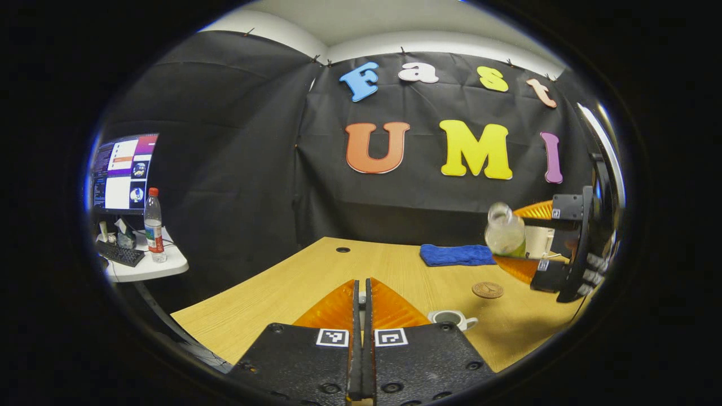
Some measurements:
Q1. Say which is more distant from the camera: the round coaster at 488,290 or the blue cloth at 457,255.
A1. The farther one is the blue cloth.

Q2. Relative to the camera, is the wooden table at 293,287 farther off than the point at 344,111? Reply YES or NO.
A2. NO

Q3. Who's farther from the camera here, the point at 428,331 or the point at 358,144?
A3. The point at 358,144 is deeper.

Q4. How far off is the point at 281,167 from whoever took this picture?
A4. It's about 844 mm away.

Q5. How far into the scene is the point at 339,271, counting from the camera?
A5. About 464 mm.

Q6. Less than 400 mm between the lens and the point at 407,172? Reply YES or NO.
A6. NO

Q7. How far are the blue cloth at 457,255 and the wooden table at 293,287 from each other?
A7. Around 535 mm, point to point.

